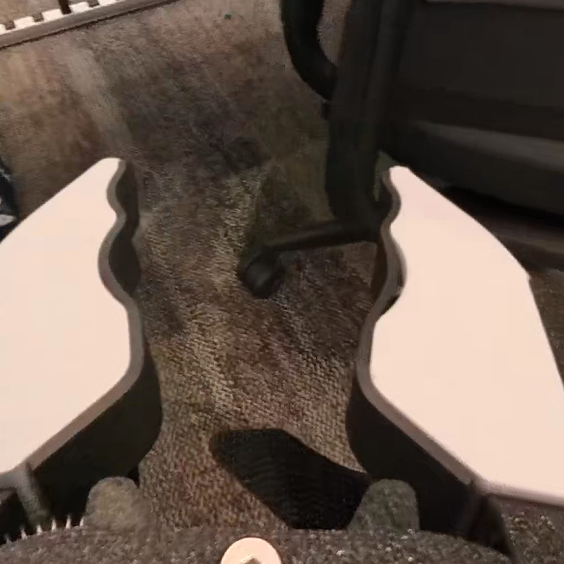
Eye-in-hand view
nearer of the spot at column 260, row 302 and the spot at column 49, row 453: The spot at column 49, row 453
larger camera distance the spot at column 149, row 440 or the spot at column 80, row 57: The spot at column 80, row 57
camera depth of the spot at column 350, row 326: 0.780 m
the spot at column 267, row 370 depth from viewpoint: 0.744 m
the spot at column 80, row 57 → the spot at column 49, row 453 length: 1.198 m
